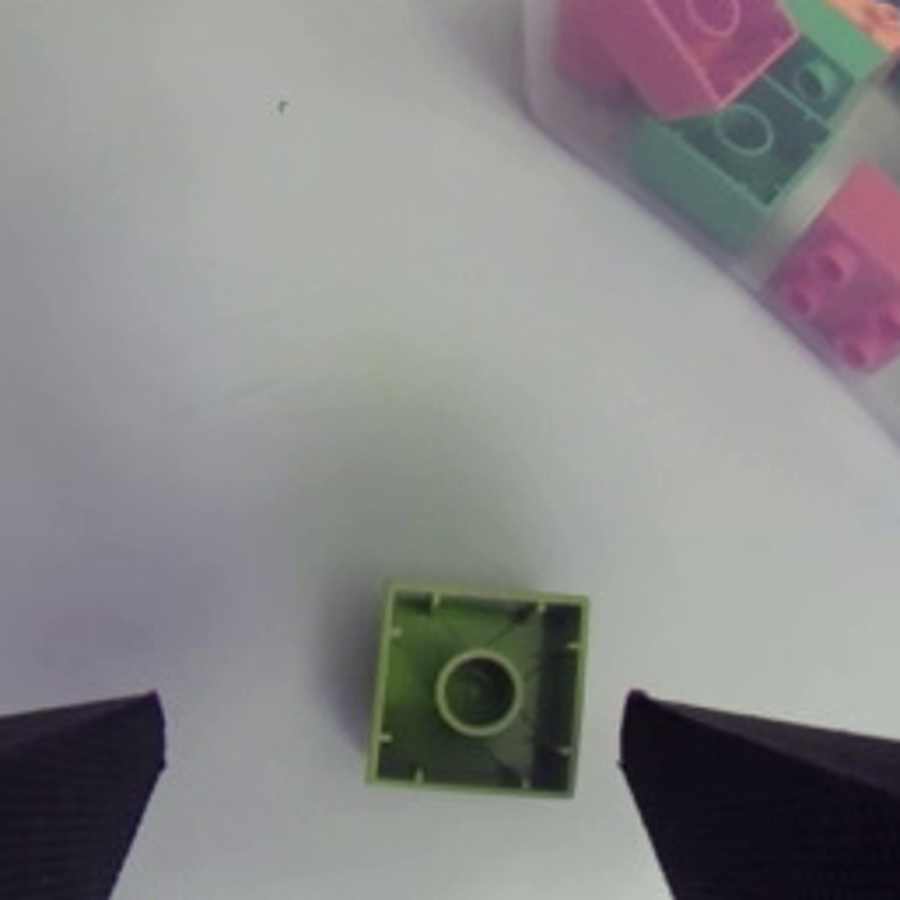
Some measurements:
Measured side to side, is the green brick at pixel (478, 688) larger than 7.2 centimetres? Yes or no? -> no
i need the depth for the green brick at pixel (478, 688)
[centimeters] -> That's 12.1 centimetres.
